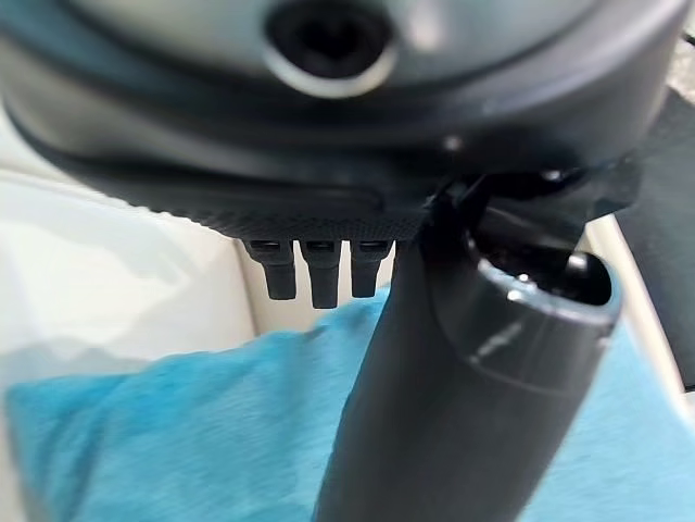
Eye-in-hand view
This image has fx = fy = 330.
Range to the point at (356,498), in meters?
Approximately 0.087 meters
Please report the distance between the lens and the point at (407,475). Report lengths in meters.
Approximately 0.077 meters
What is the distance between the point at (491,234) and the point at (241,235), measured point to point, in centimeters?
Approximately 6.2 centimeters
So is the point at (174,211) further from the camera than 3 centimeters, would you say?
Yes
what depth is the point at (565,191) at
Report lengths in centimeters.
Approximately 6.1 centimeters
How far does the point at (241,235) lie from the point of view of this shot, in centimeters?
Approximately 8.7 centimeters
